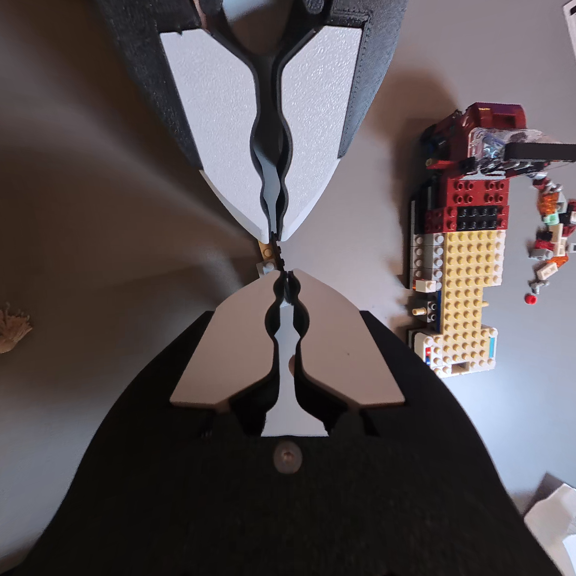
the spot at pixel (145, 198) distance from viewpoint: 5.6 inches
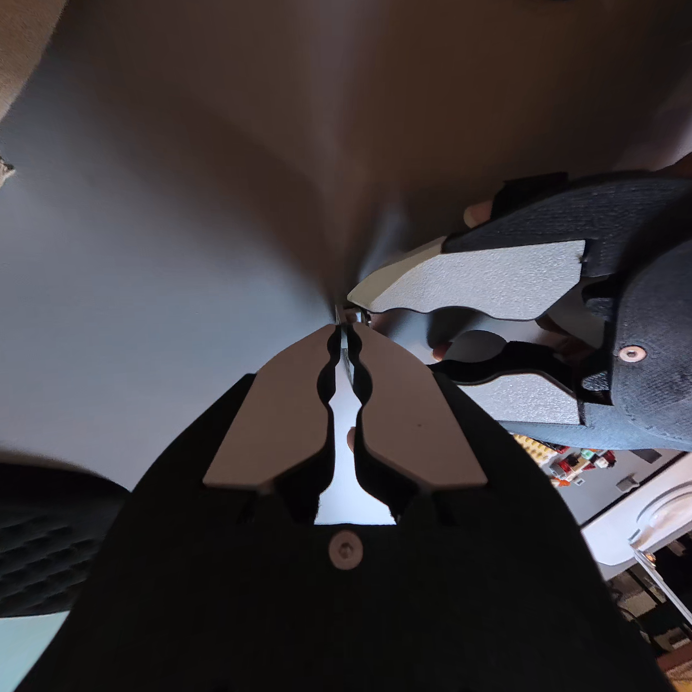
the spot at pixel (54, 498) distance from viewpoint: 6.3 inches
